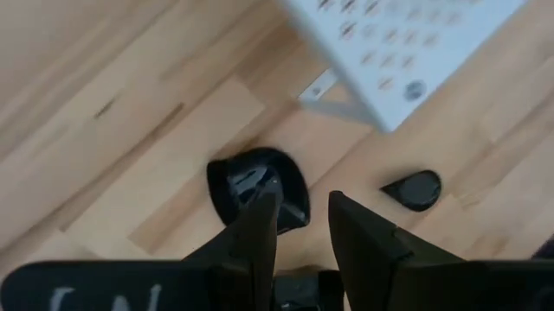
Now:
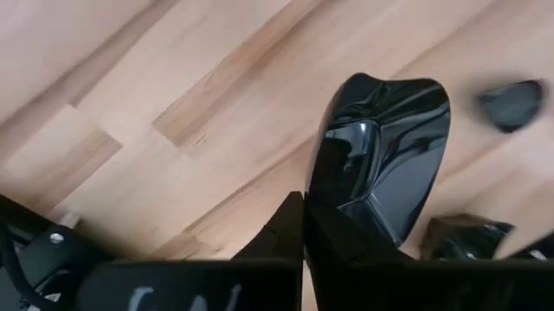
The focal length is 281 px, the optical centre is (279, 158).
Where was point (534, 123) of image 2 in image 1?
[440, 201]
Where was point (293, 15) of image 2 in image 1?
[235, 145]
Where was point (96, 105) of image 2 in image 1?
[81, 224]
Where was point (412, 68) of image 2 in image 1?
[332, 171]
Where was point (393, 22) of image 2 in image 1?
[310, 143]
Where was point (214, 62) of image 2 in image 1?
[177, 183]
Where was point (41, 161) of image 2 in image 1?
hidden
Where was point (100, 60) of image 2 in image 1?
[88, 190]
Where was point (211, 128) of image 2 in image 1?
[177, 233]
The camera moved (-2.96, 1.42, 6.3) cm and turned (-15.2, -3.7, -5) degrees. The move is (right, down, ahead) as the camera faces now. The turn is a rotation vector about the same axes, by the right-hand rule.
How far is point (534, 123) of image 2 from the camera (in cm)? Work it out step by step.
Same point in image 1: (440, 201)
Lens distortion: small
Corrected for the turn = (440, 201) rotated by (15.2, 3.7, 5) degrees = (462, 141)
Parallax in x = 462 - 534 = -72 px
Pixels from centre = 462 - 279 = 183 px
Depth = (focal length * move right - pixels from centre * move ahead) / parallax = (281 * (-2.96) - 183 * 6.3) / (-72) = (-831.76 - 1152.9) / (-72) = -1984.66 / (-72) = 27.6 cm
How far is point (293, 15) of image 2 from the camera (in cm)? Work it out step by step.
Same point in image 1: (235, 145)
Lens distortion: small
Corrected for the turn = (235, 145) rotated by (15.2, 3.7, 5) degrees = (256, 65)
Parallax in y = 65 - 15 = 50 px
Pixels from centre = 65 - 158 = -93 px
Depth = (focal length * move down - pixels from centre * move ahead) / parallax = (281 * 1.42 - (-93) * 6.3) / 50 = (399.02 - (-585.9)) / 50 = 984.92 / 50 = 19.7 cm
